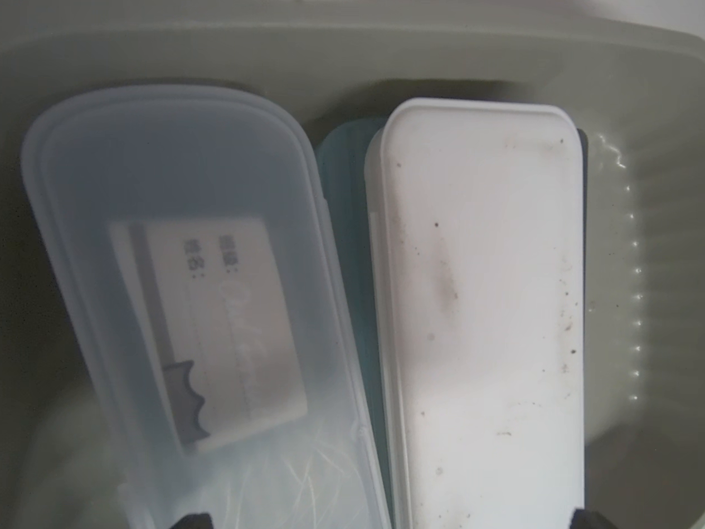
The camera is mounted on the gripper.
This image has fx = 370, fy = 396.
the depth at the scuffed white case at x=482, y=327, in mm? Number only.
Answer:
153
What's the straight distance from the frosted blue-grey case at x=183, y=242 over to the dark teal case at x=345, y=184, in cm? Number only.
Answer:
6.4
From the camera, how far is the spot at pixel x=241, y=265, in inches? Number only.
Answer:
4.8
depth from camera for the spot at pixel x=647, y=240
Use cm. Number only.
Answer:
24.3
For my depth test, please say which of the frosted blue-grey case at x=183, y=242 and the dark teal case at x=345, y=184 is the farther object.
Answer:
dark teal case
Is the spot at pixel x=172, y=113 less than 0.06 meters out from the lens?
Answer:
No.
